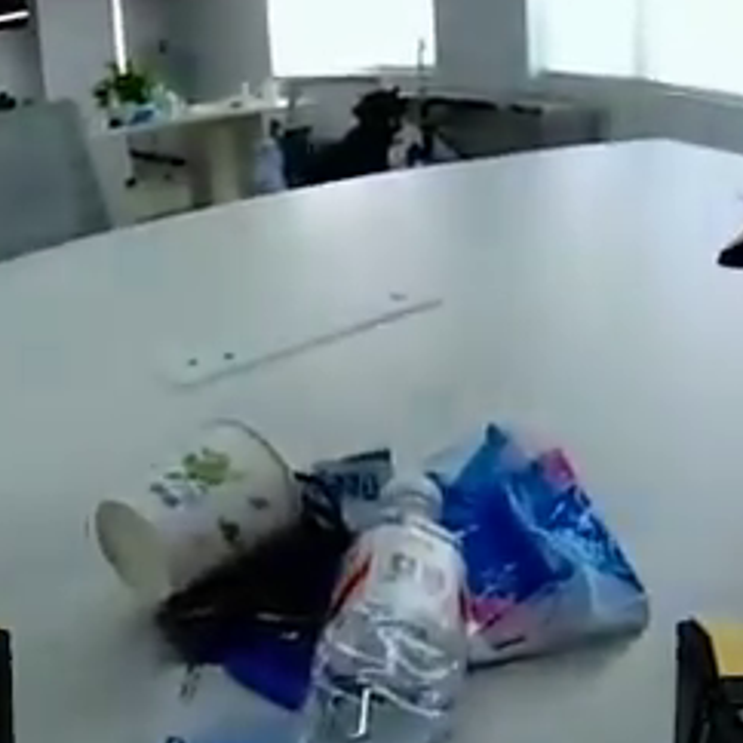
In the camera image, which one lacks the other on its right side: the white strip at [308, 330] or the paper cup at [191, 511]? the white strip
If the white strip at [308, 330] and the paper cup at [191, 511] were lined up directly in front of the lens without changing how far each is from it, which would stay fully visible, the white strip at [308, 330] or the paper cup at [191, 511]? the paper cup
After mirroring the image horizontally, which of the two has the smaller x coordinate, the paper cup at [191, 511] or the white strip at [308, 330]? the white strip
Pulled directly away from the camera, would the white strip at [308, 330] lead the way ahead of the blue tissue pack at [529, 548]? yes
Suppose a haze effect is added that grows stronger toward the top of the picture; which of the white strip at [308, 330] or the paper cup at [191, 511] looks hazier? the white strip
